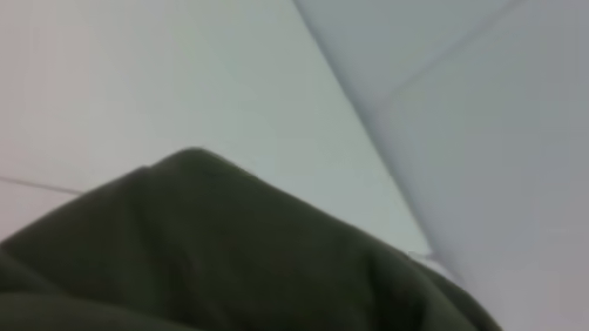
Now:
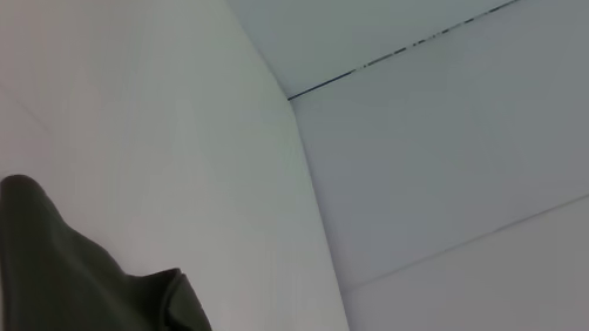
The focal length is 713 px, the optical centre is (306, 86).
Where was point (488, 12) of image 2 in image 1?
out of view
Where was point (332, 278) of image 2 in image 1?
[345, 110]
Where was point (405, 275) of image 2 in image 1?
[425, 82]
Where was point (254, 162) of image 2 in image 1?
[194, 18]
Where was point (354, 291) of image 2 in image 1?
[375, 116]
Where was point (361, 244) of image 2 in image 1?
[369, 62]
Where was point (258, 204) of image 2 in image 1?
[209, 68]
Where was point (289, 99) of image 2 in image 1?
out of view
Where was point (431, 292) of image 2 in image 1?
[458, 93]
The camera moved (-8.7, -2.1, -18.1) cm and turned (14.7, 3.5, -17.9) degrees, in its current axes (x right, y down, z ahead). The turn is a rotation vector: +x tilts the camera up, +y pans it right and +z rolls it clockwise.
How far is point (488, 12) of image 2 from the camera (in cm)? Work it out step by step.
In image 1: out of view, so can't triangulate
Depth ~ 119.7 cm
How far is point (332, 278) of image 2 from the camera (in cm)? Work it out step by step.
In image 1: (345, 110)
Lens distortion: small
With the camera's turn undone = (345, 110) rotated by (-14.7, -3.5, 17.9) degrees = (264, 300)
Disparity in x = 264 - 332 = -68 px
Pixels from centre = 264 - 306 = -42 px
Depth = (focal length * move right - pixels from centre * move ahead) / disparity = (713 * (-8.7) - (-42) * (-18.1)) / (-68) = (-6203.1 - 760.2) / (-68) = -6963.3 / (-68) = 102.4 cm
